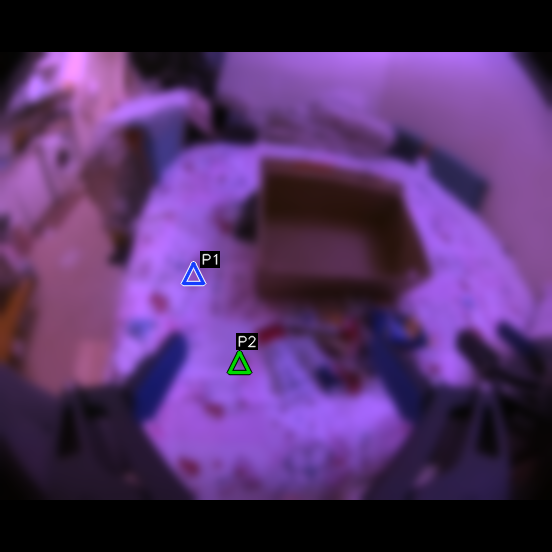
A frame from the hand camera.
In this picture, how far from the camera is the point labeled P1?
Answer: 33.5cm
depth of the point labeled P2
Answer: 25.3cm
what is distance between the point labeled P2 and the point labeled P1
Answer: 16.7cm
